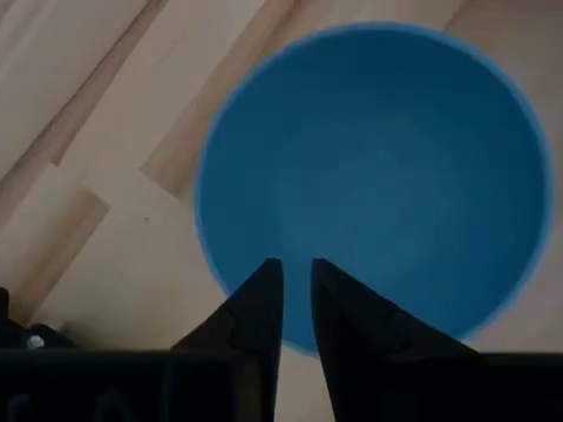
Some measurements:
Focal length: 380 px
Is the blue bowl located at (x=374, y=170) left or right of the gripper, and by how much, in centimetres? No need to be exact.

5 cm right.

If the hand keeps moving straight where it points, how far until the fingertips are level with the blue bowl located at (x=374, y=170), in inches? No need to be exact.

Approx. 5 in.

